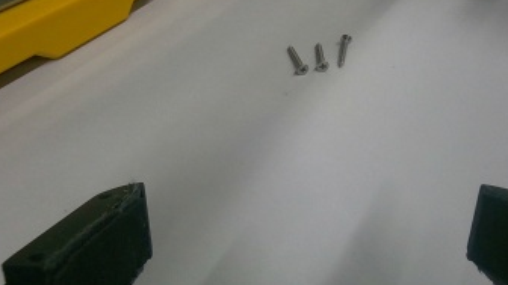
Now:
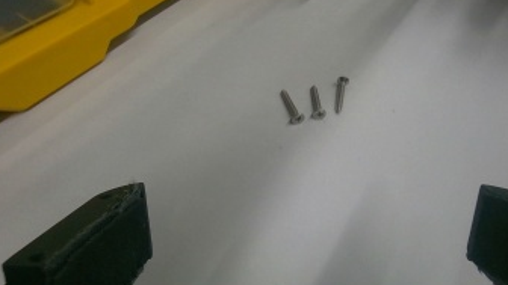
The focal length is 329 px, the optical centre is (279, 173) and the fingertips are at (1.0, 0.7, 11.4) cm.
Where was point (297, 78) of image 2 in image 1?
[303, 36]
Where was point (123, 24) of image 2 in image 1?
out of view
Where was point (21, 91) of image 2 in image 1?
[57, 39]
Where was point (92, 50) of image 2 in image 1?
[118, 7]
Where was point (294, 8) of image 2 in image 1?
out of view
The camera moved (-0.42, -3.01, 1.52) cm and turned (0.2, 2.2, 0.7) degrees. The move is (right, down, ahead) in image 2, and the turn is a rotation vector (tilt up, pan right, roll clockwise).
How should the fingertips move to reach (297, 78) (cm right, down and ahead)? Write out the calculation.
Same point in image 1: (303, 36)
Lens distortion: small
With the camera's turn undone = (303, 36) rotated by (-0.2, -2.2, -0.7) degrees = (289, 37)
Parallax in y = 37 − 78 = -41 px
Pixels from centre = 37 − 173 = -136 px
Depth = (focal length × move down − pixels from centre × move ahead) / parallax = (329 × (-3.01) − (-136) × 1.52) / (-41) = (-990.29 − (-206.72)) / (-41) = -783.57 / (-41) = 19.1 cm
Right of the camera = (x − centre x) × depth / focal length = (297 − 279) × 19.1 / 329 = 1.0 cm
Down from the camera = (y − centre y) × depth / focal length = (78 − 173) × 19.1 / 329 = -5.5 cm
From the fingertips = (right, down, depth) − fingertips = (1.0, -5.5, 19.1) − (1.0, 0.7, 11.4) = (0.0, -6.2, 7.7) cm
Between the fingers? no
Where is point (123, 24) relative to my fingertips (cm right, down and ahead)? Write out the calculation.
Same point in image 1: out of view, so can't triangulate
Depth by eye ≈ 18.0 cm
Right of the camera ≈ -8.7 cm
Down from the camera ≈ -8.2 cm
From the fingertips = (right, down, depth) − fingertips = (-8.7, -8.2, 18.0) − (1.0, 0.7, 11.4) = (-9.7, -8.9, 6.6) cm
Between the fingers? no
